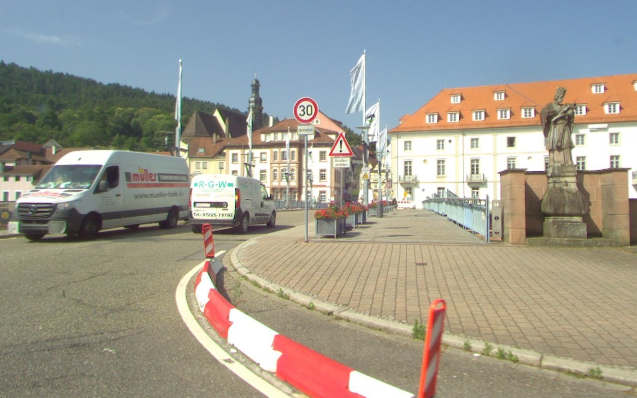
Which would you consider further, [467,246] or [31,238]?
[31,238]

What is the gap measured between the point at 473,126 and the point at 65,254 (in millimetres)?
58200

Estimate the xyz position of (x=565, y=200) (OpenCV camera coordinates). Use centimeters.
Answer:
(540, 3, 995)

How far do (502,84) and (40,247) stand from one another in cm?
6700

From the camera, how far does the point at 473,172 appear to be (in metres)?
67.7

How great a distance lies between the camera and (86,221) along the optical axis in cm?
1265

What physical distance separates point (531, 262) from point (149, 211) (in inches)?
469

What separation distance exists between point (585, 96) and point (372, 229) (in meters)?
58.0

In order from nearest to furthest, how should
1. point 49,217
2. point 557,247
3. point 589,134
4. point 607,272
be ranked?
point 607,272, point 557,247, point 49,217, point 589,134

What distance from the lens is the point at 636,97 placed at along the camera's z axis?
187 feet

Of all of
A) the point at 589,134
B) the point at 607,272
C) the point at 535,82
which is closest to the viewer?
the point at 607,272

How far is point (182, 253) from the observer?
392 inches

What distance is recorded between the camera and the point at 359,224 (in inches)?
694

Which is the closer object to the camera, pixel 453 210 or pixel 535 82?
pixel 453 210

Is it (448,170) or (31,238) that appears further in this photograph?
(448,170)

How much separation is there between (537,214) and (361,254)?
4.72m

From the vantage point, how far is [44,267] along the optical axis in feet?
27.1

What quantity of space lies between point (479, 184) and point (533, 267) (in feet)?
182

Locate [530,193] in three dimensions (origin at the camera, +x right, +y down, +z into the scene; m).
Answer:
(5.02, -0.12, 10.77)

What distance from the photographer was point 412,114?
66.7 metres

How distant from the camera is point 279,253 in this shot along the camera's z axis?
926cm

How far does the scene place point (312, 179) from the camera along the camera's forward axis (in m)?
62.8

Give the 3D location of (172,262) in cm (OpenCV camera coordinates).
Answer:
(-277, 116, 883)
